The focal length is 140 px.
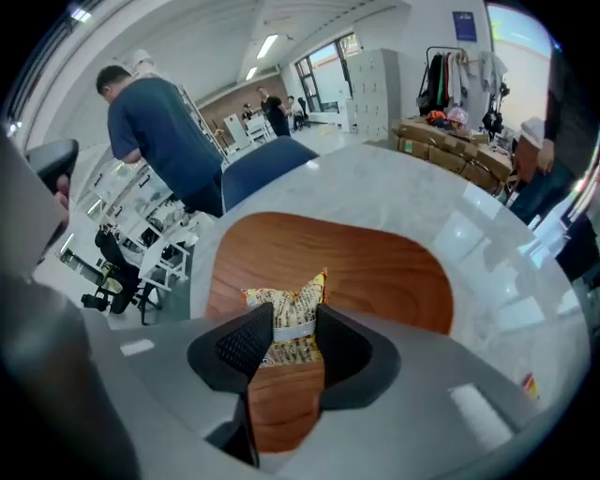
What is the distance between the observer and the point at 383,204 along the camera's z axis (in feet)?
0.835

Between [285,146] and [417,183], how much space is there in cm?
41.2

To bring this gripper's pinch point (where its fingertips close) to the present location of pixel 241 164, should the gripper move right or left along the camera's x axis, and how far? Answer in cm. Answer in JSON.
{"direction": "left", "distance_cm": 18.2}

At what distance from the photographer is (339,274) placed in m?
0.204

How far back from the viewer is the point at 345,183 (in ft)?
1.067

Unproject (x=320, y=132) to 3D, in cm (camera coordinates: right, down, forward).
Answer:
(64.8, -301.3, 356.1)

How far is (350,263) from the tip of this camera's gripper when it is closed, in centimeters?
13.4

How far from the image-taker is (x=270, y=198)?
1.251 feet

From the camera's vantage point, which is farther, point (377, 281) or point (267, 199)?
point (267, 199)

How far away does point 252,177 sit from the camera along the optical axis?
43.2cm

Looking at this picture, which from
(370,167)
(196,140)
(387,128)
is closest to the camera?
(370,167)

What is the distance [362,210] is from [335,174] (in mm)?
152

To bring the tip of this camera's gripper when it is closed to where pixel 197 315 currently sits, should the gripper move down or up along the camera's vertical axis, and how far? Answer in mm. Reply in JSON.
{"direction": "down", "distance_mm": 110}

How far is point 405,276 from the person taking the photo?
17.0cm

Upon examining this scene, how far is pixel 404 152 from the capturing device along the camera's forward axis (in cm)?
128.4

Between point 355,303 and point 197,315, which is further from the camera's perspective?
point 197,315

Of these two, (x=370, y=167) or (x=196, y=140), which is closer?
(x=370, y=167)

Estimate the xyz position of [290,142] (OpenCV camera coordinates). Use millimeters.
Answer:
(-27, -330, 443)

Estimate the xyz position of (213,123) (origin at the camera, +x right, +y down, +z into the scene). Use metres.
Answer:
(-3.290, -4.412, 4.169)

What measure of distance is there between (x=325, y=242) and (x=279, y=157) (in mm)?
356

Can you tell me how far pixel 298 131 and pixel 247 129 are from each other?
5.713ft

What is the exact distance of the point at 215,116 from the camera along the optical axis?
402.5cm

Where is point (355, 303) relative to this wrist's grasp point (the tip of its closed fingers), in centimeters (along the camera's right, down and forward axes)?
(8.5, 3.7, 6.7)

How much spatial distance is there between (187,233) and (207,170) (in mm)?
1733

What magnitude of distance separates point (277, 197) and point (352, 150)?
0.995ft

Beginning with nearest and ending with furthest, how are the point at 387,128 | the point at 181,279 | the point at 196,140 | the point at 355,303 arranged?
the point at 355,303 → the point at 196,140 → the point at 181,279 → the point at 387,128

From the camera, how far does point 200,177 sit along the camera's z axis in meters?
0.726
